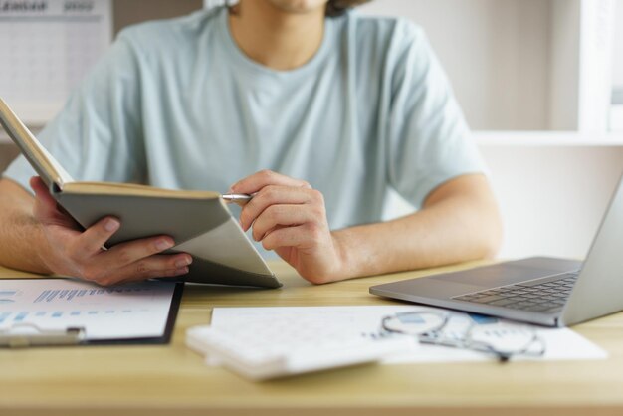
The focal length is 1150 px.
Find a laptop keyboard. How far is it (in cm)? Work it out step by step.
Location: (527, 295)
Edge pixels: (452, 298), (572, 288)
Apparent size = √((572 - 452)² + (298 - 288)²) = 120 px
True size ≈ 10.7 cm
Distance from the camera = focal length × true size / apparent size = 1150 × 10.7 / 120 = 102.5 cm
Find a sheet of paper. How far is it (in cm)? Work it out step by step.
Location: (373, 326)
Edge pixels: (215, 312), (606, 353)
Apparent size = √((606 - 215)² + (353 - 312)²) = 393 px
True size ≈ 31.3 cm
Distance from the camera = focal length × true size / apparent size = 1150 × 31.3 / 393 = 91.6 cm
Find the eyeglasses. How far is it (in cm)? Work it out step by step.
Location: (467, 332)
Edge pixels: (383, 318), (544, 346)
Apparent size = √((544 - 383)² + (346 - 318)²) = 163 px
True size ≈ 12.8 cm
Distance from the camera = focal length × true size / apparent size = 1150 × 12.8 / 163 = 90.3 cm
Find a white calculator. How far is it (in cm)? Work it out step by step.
Location: (288, 349)
Edge pixels: (186, 343), (411, 349)
Apparent size = √((411 - 186)² + (349 - 343)²) = 225 px
True size ≈ 15.9 cm
Distance from the camera = focal length × true size / apparent size = 1150 × 15.9 / 225 = 81.3 cm
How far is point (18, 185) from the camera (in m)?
1.426
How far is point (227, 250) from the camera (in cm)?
101.6
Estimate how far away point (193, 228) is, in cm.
97.5
